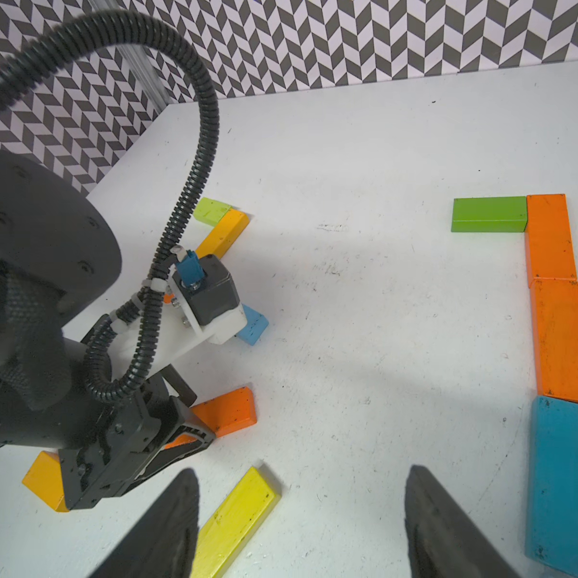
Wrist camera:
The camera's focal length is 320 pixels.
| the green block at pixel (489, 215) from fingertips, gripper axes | 18.1cm right, 2.1cm up, 23.3cm forward |
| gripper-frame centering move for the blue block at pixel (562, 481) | 15.7cm right, 8.2cm down |
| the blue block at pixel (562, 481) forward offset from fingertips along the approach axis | 6.2cm |
